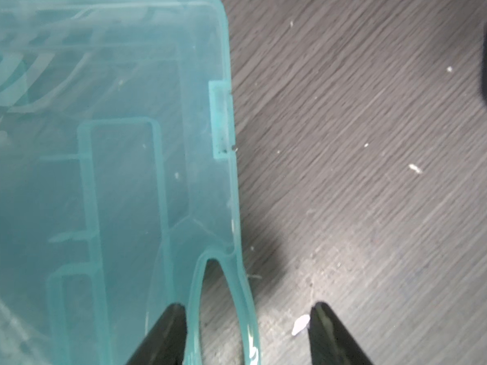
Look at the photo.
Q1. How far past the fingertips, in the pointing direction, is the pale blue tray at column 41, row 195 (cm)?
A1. 2.9

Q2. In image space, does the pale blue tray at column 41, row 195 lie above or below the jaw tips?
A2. above

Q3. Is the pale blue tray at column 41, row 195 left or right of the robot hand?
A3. left

